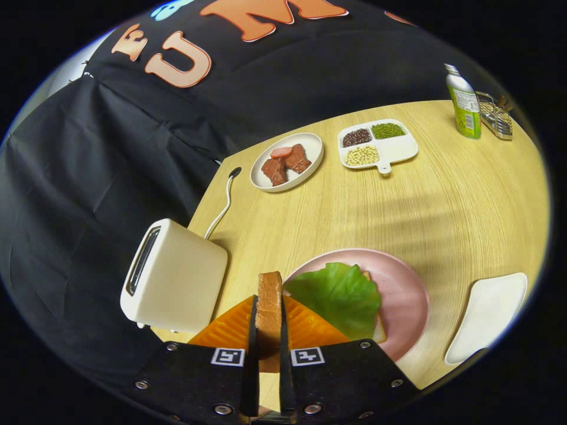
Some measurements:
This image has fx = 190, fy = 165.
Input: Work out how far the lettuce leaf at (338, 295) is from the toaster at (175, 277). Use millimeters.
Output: 240 mm
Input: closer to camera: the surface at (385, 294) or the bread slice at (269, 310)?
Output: the bread slice at (269, 310)
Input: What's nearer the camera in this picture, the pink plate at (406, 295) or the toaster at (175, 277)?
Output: the pink plate
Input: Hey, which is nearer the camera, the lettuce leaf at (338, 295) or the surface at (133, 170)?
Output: the lettuce leaf at (338, 295)
